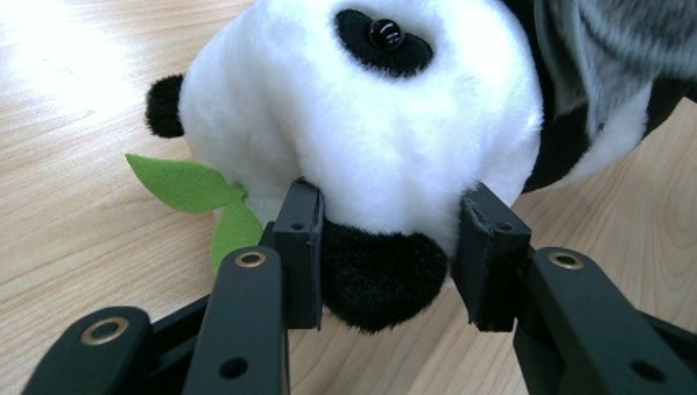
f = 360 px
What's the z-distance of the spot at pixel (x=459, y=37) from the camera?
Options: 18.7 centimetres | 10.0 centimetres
10.0 centimetres

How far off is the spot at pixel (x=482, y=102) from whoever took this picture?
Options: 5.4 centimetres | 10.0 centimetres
10.0 centimetres

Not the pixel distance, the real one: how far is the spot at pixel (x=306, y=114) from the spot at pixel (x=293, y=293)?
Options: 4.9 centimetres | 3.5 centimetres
4.9 centimetres

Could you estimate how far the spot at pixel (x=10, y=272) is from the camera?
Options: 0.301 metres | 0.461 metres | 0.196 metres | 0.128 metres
0.128 metres

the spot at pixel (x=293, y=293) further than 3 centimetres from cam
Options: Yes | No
Yes

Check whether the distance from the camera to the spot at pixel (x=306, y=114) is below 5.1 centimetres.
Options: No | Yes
No

